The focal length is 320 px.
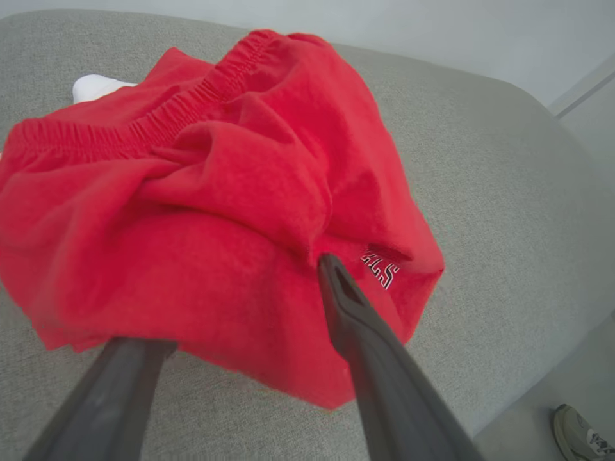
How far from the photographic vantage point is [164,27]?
0.908 ft

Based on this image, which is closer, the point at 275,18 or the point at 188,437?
the point at 188,437

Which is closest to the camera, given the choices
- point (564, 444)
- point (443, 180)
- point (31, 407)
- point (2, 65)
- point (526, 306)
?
point (31, 407)

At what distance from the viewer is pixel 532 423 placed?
730 millimetres

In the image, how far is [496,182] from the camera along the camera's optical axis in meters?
0.375

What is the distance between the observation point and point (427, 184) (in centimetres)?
31.6

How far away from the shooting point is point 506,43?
65.0 centimetres

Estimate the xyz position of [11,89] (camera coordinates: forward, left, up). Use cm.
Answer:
(19.6, 20.9, 10.2)

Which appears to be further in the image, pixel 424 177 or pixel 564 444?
pixel 564 444

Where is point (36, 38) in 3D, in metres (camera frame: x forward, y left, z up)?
(0.222, 0.213, 0.153)

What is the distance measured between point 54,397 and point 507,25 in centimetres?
80.8

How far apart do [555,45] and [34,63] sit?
2.939 ft

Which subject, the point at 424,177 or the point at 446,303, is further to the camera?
the point at 424,177

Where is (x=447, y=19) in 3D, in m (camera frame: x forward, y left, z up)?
(0.557, -0.230, 0.349)

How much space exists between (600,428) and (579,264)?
82.2cm

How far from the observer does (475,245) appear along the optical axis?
298 mm

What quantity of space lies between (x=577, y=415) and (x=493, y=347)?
862 millimetres

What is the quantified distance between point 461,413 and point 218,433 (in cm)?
16.0

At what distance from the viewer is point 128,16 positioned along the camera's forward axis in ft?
0.880

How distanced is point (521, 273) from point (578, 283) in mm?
89

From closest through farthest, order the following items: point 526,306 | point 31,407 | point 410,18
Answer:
point 31,407 → point 526,306 → point 410,18

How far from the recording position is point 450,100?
440 mm

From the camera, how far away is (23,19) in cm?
23.2
